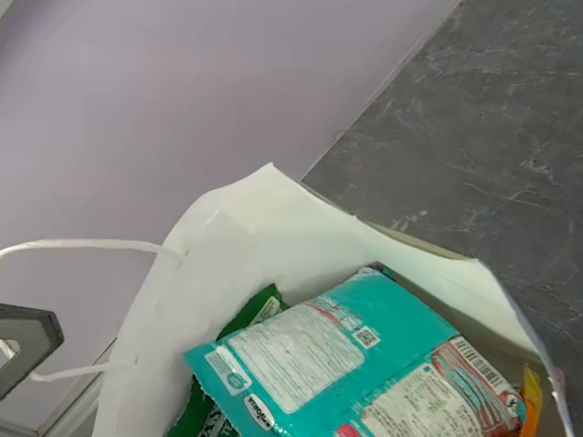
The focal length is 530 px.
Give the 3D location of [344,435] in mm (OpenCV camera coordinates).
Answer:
(24, 98, 262)

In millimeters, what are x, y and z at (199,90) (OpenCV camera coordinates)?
(-106, -132, 594)

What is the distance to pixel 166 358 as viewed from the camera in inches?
11.19

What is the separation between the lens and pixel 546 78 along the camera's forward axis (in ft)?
1.82

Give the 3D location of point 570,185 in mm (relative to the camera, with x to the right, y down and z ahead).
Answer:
(220, -23, 491)

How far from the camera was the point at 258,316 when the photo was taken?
321 millimetres

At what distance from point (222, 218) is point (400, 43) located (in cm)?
47.5

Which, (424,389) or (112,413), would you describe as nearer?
(112,413)

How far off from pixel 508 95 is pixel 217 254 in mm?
387

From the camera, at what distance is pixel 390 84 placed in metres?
0.67

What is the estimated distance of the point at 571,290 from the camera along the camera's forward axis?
17.72 inches

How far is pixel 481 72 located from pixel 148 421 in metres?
0.48

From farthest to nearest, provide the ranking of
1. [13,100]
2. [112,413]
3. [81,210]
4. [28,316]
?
[81,210], [13,100], [112,413], [28,316]

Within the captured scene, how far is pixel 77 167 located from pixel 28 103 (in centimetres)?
8.5

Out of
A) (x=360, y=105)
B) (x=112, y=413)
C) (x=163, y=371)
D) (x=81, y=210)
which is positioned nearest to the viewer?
(x=112, y=413)

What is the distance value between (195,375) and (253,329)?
0.04 m

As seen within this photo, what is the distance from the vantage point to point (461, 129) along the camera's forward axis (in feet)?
1.90

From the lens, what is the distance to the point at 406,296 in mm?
319

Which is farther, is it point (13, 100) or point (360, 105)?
point (360, 105)

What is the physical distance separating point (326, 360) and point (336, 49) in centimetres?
44.8

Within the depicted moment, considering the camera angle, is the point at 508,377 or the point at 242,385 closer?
the point at 242,385

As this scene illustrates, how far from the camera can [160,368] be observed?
282mm

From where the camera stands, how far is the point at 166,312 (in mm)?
281
